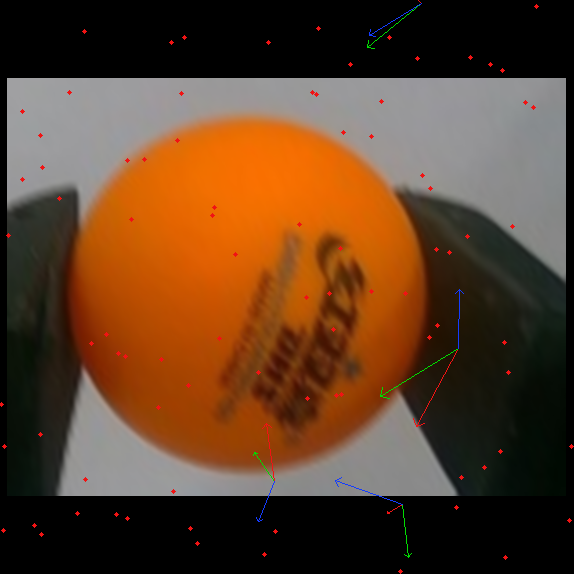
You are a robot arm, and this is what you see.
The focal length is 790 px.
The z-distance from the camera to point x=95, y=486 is 8 inches.
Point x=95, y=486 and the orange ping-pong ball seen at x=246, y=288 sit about 6 inches from each other.
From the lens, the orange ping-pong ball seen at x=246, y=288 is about 3 inches away.
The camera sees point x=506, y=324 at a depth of 3 inches.
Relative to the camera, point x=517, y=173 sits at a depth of 12 inches.
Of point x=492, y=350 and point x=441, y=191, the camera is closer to point x=492, y=350.
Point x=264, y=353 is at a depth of 3 inches.
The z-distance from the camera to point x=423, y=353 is 4 inches.
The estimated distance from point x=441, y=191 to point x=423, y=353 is 8 inches.
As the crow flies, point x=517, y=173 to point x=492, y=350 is 9 inches.
